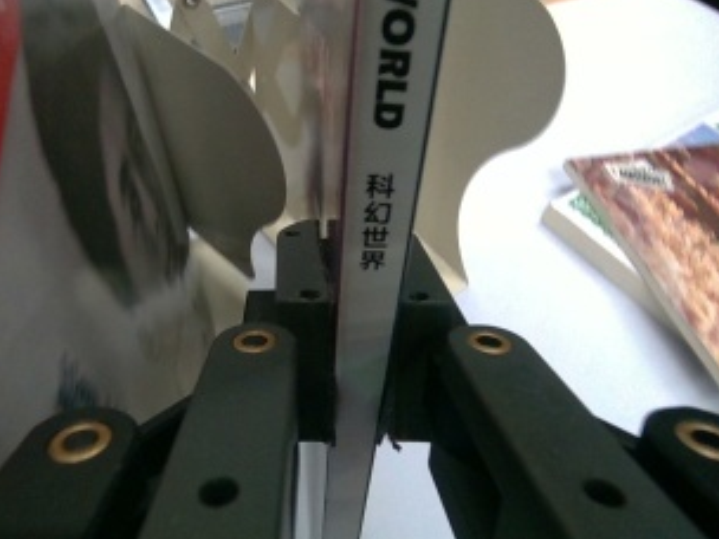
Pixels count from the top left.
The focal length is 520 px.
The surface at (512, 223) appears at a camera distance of 379 millimetres.
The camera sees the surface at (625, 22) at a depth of 584 millimetres.
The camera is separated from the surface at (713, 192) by 388 millimetres.
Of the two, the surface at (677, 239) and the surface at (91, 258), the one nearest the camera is the surface at (91, 258).
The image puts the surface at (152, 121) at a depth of 219 millimetres.
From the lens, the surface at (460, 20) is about 249 millimetres away.
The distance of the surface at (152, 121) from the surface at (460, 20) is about 151 millimetres.
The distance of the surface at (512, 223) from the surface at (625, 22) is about 358 millimetres.
